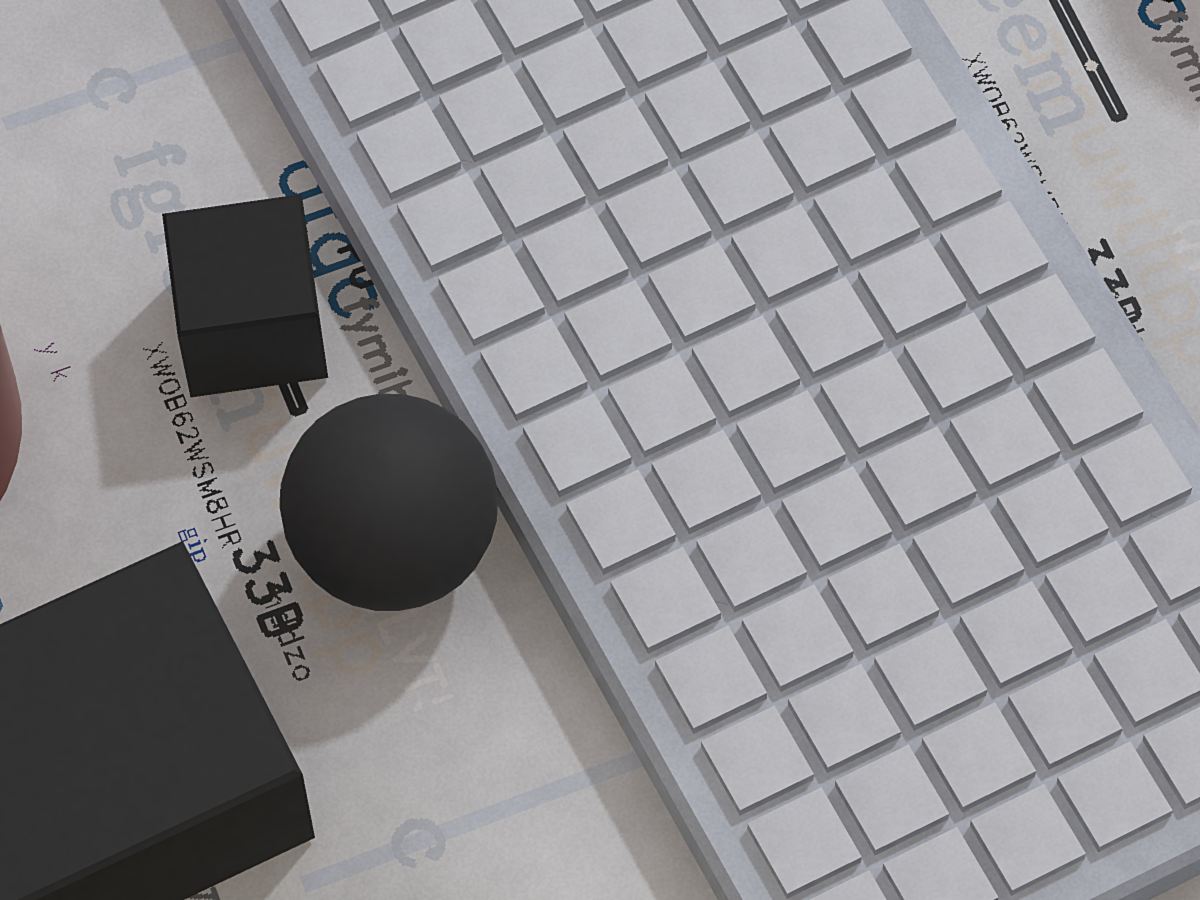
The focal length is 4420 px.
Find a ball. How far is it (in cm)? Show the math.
Location: (388, 502)
Edge pixels: (279, 502), (497, 502)
Span in pixels = 497 - 279 = 218 px
Real span: about 4.2 cm
Distance from the camera = focal length * real span / span in pixels = 4420 * 4.2 / 218 = 85.2 cm
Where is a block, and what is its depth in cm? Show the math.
Location: (244, 295)
Edge pixels: (231, 204), (257, 387)
Span in pixels = sqrt((257 - 231)^2 + (387 - 204)^2) = 185 px
Real span: about 3.8 cm
Distance from the camera = focal length * real span / span in pixels = 4420 * 3.8 / 185 = 90.8 cm
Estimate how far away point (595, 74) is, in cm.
91.4
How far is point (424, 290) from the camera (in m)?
0.90
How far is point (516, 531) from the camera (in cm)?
88.1
